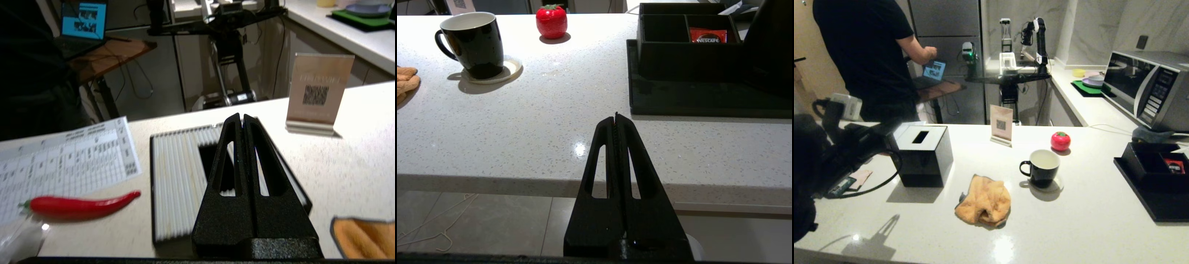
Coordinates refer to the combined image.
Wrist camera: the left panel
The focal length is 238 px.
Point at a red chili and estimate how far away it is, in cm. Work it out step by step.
Position in the image: (78, 206)
Edge pixels: (31, 210), (128, 203)
Size in pixels = sqrt((128 - 31)^2 + (210 - 203)^2) = 97 px
True size ≈ 14.1 cm
Distance = focal length * true size / size in pixels = 238 * 14.1 / 97 = 34.6 cm
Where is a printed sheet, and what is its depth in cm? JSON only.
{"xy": [56, 153], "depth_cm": 47.5}
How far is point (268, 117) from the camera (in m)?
0.543
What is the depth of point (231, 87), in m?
1.985
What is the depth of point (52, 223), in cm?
35.2
